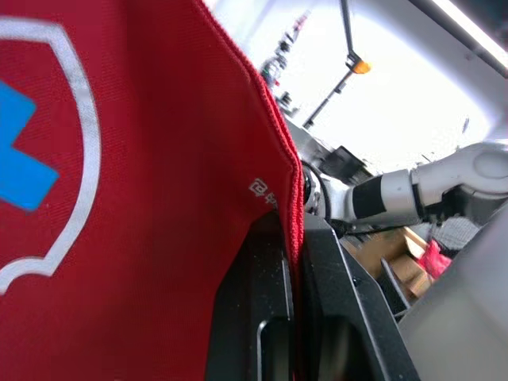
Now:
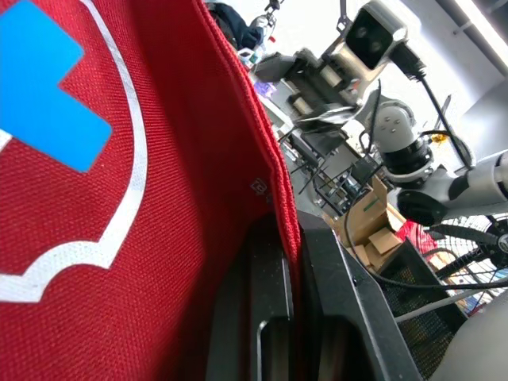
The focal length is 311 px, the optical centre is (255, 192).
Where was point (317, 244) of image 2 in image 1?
on the gripper
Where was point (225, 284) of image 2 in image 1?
on the gripper
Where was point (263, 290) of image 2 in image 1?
on the gripper
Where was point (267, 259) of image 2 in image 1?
on the gripper
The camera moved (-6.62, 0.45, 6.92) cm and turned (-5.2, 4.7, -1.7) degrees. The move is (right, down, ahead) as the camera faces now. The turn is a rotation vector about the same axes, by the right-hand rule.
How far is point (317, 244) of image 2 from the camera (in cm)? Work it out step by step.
Same point in image 1: it moves with the camera, so can't triangulate
Depth by eye: about 7.0 cm
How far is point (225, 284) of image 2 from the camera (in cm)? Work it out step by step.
Same point in image 1: it moves with the camera, so can't triangulate
Depth by eye: about 6.8 cm
